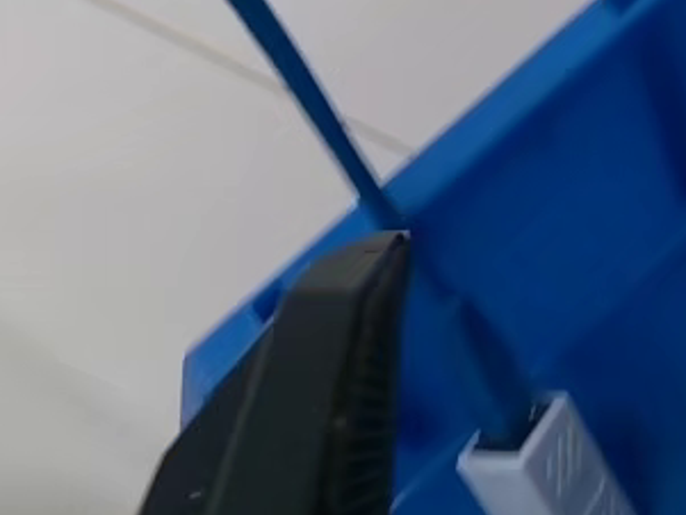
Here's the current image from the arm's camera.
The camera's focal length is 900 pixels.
Depth-wise, point (322, 456) or point (37, 393): which comes first?
Answer:
point (322, 456)
Guess how far point (135, 17) is from the lens. Measure in millimeters. Number only.
Answer:
404
Which one is closer to the lens, point (639, 240) or point (429, 156), in this image?
Answer:
point (429, 156)
Guess how far point (459, 151) is from the lens. Measure in millimeters. Number only.
Answer:
166
Based on this photo, what's the distance between point (639, 240) and point (322, 456) (millimeters)? Number only.
Answer:
162
What's the z-distance of point (607, 322) from the camera (millimeters)? Number only.
Answer:
217
